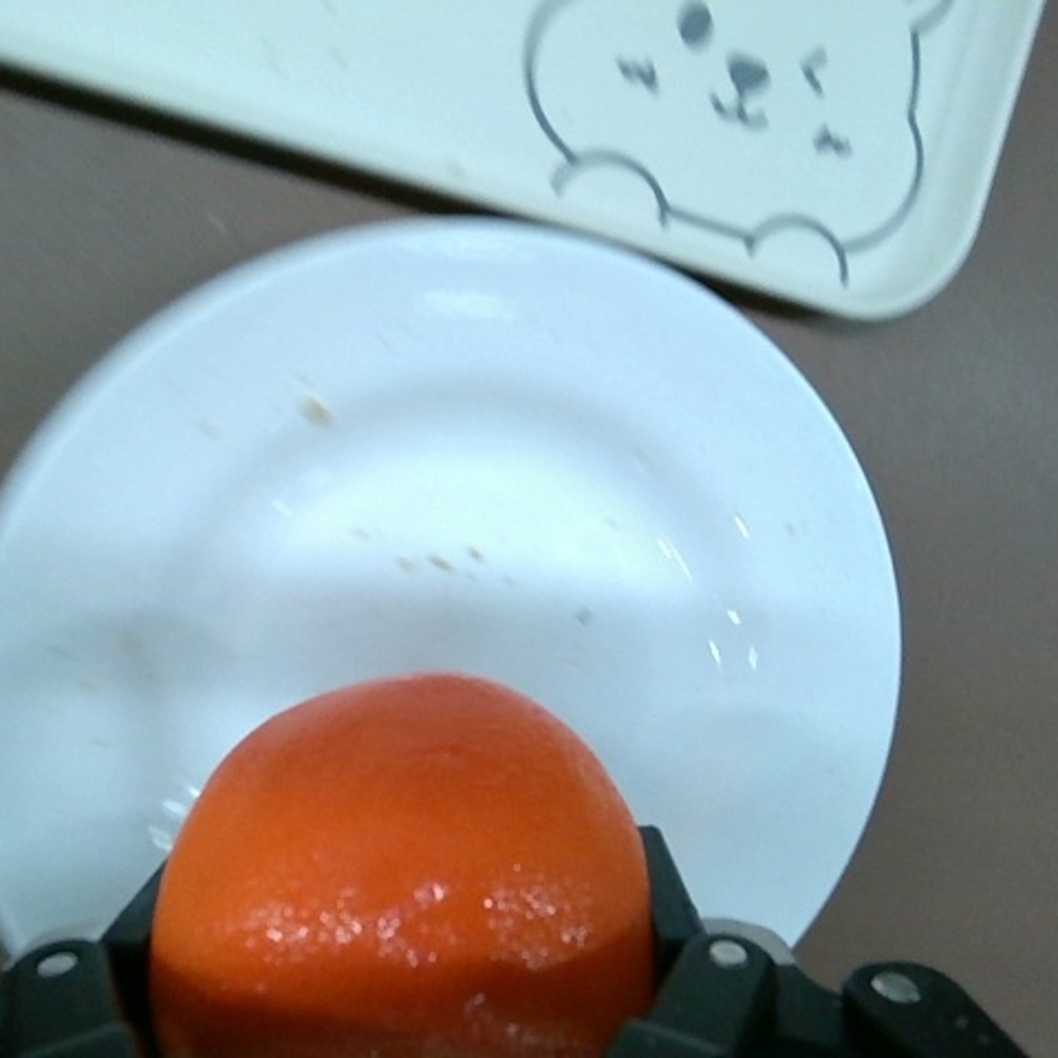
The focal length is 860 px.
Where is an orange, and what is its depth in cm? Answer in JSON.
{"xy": [408, 869], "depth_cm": 10.6}
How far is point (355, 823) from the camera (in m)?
0.110
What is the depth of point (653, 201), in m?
0.220
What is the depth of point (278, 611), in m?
0.209
